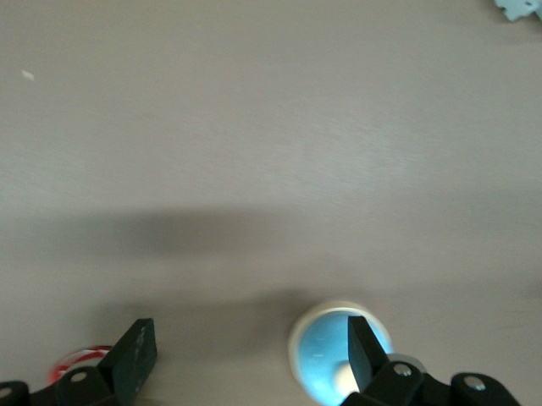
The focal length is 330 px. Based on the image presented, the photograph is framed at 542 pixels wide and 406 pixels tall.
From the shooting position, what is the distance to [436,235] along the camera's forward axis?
0.715 ft

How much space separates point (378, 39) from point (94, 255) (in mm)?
233

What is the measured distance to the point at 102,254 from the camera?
0.21m

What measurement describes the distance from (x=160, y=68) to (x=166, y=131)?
40mm

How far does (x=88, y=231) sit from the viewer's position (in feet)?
0.69

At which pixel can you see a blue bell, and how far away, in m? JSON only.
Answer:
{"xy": [327, 350], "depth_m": 0.181}

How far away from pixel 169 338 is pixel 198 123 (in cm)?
14.3

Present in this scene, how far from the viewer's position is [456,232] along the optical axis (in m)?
0.22

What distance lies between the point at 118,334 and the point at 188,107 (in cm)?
15.5

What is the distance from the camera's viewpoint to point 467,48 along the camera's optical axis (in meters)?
0.21

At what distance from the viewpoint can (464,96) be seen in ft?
0.71

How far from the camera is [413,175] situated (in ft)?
0.71

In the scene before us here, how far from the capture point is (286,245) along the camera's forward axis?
0.706 feet

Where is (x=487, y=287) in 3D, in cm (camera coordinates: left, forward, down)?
(-14.5, 22.0, 5.6)

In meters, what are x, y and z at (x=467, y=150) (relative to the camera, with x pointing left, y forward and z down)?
(-0.130, 0.217, -0.036)
